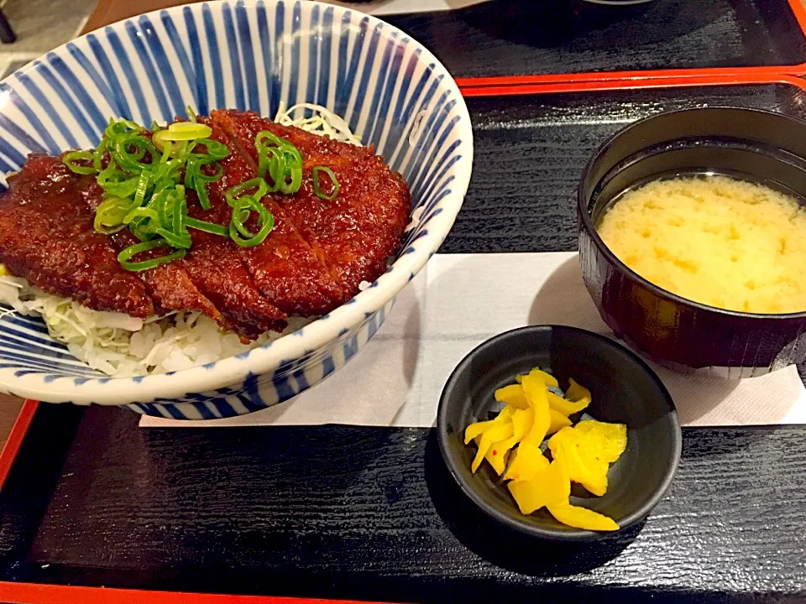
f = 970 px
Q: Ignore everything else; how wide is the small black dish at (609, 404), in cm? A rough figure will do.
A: about 9 cm
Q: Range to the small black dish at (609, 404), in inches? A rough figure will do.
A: about 15 in
